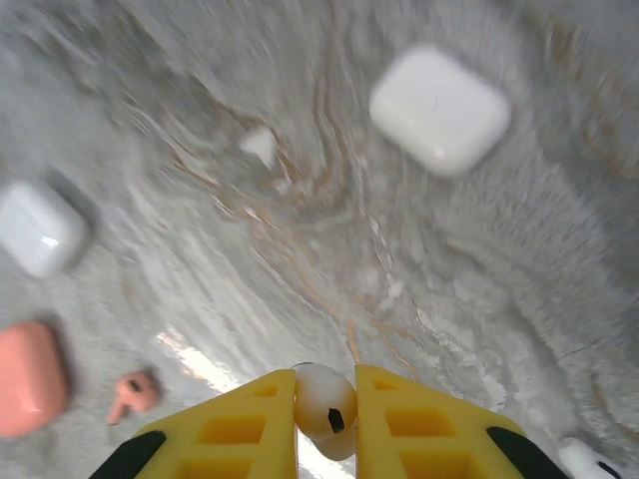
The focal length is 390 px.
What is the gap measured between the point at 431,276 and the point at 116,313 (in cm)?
17.6

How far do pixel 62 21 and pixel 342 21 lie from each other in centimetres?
19.5

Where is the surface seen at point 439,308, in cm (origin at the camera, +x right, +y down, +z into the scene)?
(5.5, 3.2, 17.9)

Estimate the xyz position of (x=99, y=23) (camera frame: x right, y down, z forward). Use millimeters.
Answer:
(-145, -141, 252)

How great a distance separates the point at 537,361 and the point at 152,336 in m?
0.193

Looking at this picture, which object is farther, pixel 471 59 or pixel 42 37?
pixel 42 37

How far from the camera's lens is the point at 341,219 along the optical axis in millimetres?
196

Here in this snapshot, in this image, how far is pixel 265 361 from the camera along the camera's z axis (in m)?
0.197

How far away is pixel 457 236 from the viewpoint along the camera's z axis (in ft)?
0.594

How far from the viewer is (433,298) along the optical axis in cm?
18.1

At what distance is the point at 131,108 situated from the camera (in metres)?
0.237

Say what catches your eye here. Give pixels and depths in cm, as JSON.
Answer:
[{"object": "white earbud", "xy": [318, 398], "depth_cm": 8.3}]

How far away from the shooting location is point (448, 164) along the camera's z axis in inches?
6.68

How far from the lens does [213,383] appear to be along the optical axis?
0.203 m

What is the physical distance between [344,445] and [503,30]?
0.642 ft

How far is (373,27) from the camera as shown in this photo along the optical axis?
0.204 meters

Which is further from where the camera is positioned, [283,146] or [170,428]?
[283,146]

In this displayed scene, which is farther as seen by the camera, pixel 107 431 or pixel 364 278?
pixel 107 431
